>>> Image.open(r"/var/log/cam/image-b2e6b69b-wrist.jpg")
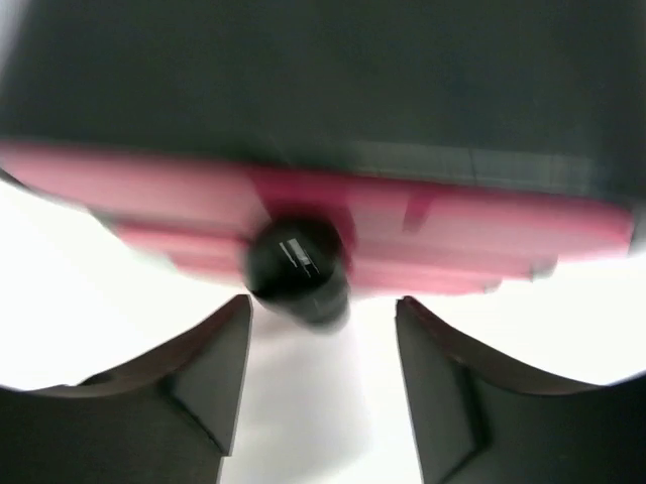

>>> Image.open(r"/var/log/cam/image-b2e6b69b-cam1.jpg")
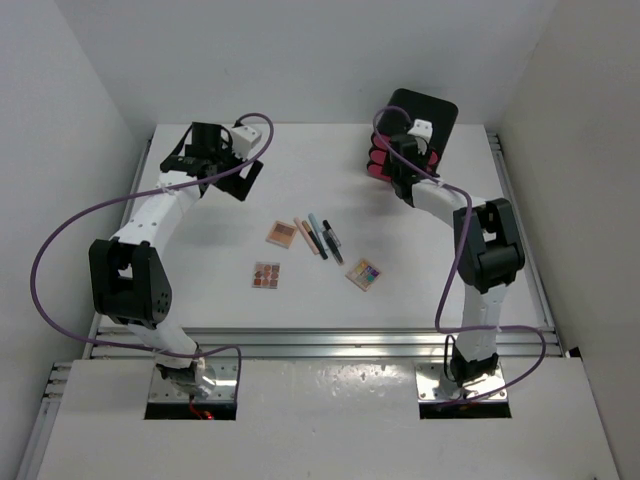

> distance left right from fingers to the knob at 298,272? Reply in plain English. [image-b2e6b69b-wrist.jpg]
0.6cm to the left.
